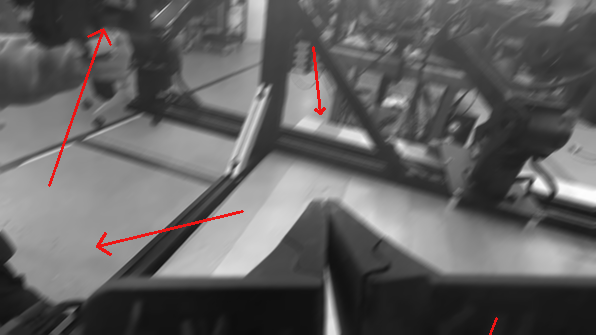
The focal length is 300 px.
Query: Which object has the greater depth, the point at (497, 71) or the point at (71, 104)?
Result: point at (71, 104)
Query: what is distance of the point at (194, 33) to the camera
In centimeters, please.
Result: 409.4
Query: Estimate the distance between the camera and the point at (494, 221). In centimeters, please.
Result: 42.1
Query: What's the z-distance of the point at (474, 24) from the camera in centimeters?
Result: 39.8
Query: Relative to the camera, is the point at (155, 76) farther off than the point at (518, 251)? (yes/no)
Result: Yes.
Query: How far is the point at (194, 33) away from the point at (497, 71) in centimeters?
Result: 439.2
